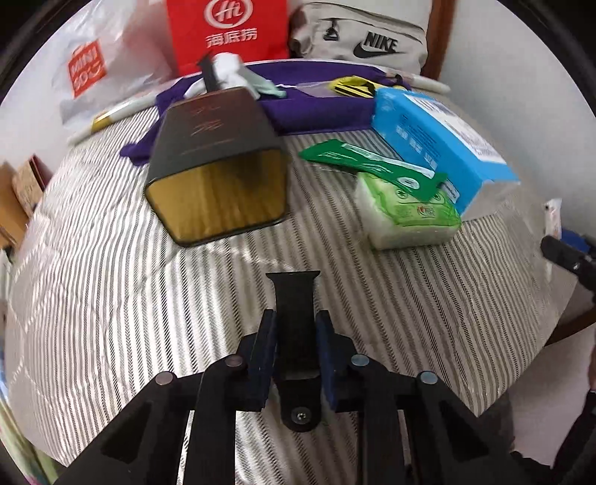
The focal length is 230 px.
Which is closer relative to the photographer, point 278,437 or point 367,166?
point 278,437

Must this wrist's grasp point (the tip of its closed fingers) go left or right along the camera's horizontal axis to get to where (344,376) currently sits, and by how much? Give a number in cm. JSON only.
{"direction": "right", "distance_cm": 1.7}

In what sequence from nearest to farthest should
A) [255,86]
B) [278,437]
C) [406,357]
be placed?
[278,437] < [406,357] < [255,86]

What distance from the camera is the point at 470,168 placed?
0.121 meters

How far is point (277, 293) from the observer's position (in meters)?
0.129

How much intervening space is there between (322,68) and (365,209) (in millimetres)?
337

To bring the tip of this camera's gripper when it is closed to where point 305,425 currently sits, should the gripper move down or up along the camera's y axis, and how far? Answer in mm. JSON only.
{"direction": "down", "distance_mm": 51}

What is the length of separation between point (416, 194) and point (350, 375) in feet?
0.412

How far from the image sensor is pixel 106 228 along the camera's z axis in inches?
6.17

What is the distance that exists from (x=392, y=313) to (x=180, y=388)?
121 mm

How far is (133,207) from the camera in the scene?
0.550 ft

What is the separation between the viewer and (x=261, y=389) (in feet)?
0.219

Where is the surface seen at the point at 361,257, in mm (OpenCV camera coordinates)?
(45, -1, 147)

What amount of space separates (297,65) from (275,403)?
0.453m

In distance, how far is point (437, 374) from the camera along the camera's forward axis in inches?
4.31

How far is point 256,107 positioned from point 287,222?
8.7cm

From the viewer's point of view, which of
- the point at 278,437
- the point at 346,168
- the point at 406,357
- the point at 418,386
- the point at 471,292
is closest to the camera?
the point at 418,386

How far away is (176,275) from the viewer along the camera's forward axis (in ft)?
0.448

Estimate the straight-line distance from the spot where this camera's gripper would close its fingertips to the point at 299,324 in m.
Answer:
0.012

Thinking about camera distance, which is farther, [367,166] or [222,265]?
[367,166]

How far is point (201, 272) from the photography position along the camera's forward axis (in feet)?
0.454

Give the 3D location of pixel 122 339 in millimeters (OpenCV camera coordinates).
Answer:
(-114, 53, 113)

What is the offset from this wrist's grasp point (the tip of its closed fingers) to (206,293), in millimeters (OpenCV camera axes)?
(-54, -14, 2)

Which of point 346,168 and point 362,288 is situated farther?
point 346,168

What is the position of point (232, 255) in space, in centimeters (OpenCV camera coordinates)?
(-4.0, -0.2, 14.5)

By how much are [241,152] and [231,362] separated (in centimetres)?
9.3

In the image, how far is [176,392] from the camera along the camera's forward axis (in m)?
0.061
